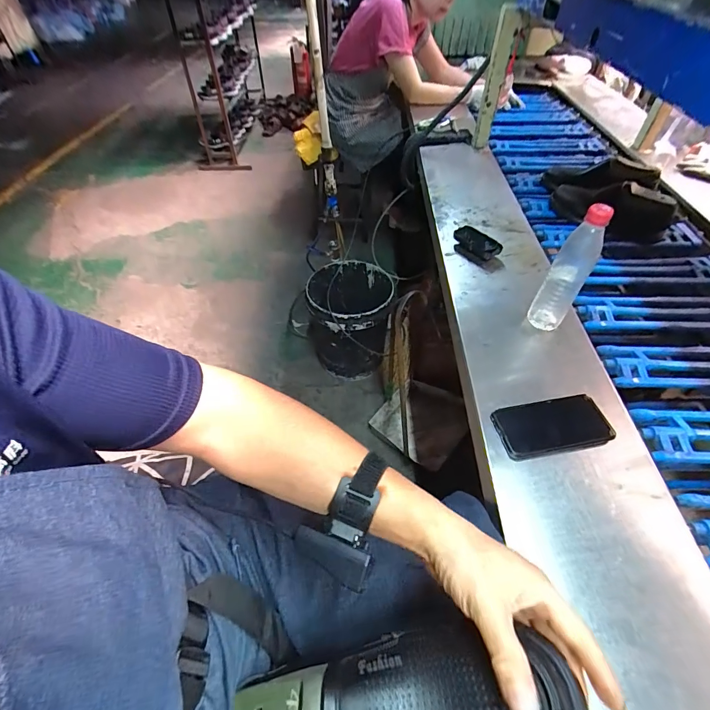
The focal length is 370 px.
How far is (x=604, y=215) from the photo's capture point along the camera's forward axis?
535 millimetres

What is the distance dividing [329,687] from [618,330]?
79.0 centimetres

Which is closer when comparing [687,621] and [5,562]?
[5,562]

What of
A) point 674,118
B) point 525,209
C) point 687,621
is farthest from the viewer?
point 674,118

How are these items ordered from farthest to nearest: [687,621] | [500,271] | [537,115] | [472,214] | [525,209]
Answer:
[537,115] > [525,209] > [472,214] > [500,271] > [687,621]

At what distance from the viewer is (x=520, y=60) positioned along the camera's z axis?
2136mm

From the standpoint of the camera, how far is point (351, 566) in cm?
30.4

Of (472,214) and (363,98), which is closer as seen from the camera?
(472,214)

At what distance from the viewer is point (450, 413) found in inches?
51.75

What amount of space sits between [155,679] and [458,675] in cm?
20.5

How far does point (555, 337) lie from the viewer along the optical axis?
0.70m

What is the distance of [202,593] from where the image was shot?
31.3 cm

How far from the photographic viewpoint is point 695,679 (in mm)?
371

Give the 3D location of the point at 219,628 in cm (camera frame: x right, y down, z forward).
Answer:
(-11.3, 22.8, 31.2)

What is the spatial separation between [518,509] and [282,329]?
4.532ft

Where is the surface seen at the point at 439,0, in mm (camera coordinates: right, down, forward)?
(312, -1312, 1382)

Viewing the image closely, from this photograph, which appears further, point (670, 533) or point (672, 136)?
point (672, 136)

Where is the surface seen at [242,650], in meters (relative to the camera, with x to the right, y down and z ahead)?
(-0.098, 0.258, 0.327)

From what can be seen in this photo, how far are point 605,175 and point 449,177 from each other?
43.3 cm

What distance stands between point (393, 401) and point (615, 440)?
2.891ft

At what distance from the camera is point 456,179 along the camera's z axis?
111.4 cm

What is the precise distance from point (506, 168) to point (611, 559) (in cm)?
123.4

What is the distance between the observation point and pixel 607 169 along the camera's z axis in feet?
3.47
